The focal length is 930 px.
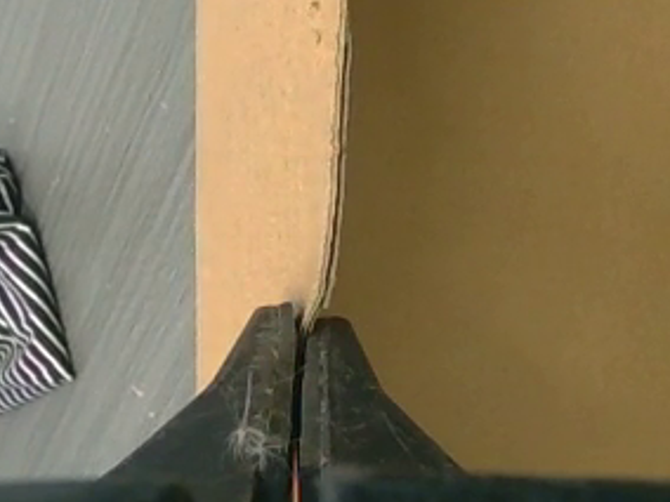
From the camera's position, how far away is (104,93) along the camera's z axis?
524 millimetres

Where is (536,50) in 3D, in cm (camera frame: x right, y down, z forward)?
(5.0, -5.0, 23.0)

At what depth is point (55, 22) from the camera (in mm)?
557

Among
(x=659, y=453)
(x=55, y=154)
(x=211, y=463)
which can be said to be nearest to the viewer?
(x=211, y=463)

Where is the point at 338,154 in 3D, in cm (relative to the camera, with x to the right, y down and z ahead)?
(0.0, -1.5, 14.2)

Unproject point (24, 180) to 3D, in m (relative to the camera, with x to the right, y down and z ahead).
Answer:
(-0.203, -0.046, 0.598)

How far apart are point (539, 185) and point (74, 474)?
433mm

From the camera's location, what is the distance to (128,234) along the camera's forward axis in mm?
517

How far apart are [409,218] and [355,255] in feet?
0.057

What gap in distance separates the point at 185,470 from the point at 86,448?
51.2 centimetres

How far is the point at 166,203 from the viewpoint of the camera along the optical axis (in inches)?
19.32

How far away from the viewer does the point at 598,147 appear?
0.246m

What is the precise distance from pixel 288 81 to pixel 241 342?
1.85 inches

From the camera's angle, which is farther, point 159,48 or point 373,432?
point 159,48

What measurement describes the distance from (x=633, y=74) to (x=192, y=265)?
0.281 meters

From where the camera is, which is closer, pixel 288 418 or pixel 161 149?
pixel 288 418

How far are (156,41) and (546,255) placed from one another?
308mm

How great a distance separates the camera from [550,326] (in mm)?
245

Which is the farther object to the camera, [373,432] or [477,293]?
[477,293]

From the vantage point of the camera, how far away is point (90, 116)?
0.536 metres

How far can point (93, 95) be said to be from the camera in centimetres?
53.2

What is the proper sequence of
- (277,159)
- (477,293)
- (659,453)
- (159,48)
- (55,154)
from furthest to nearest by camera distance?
1. (55,154)
2. (159,48)
3. (659,453)
4. (477,293)
5. (277,159)

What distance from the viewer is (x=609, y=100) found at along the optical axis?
0.246 meters
